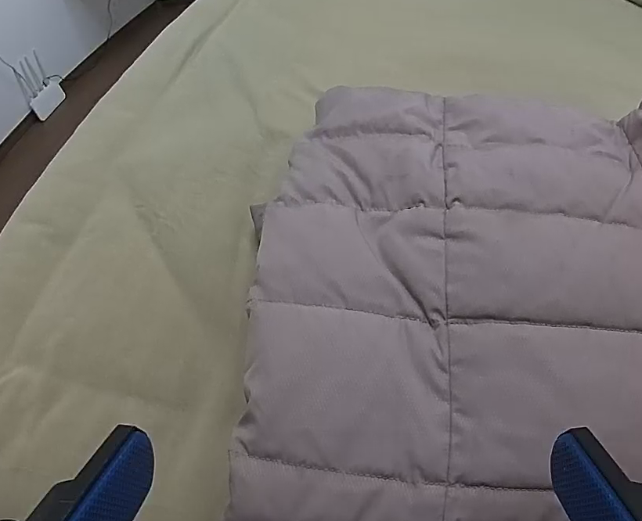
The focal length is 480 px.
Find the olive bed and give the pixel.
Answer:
(115, 228)

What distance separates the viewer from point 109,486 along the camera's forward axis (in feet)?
0.259

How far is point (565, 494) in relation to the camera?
86 mm

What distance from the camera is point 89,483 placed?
7.6 cm

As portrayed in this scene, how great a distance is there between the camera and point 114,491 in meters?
0.081
